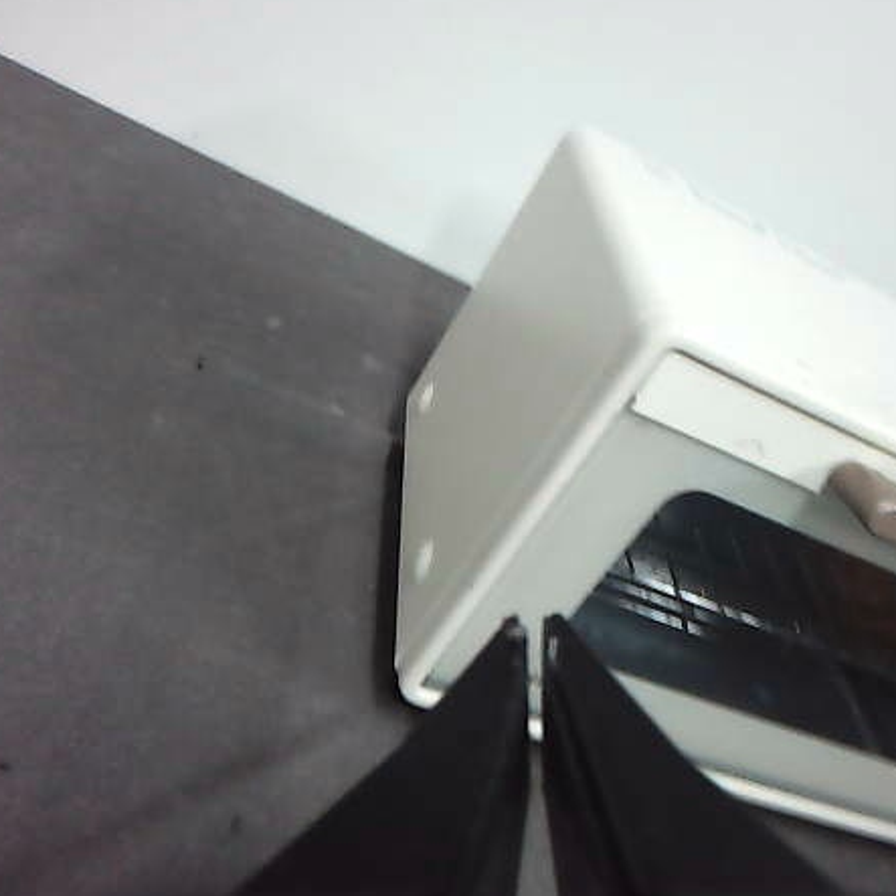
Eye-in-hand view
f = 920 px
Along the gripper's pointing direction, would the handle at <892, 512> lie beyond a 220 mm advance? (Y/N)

N.

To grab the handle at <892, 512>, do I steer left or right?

right

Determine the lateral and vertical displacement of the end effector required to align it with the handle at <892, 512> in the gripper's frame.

107 mm to the right, 50 mm down.

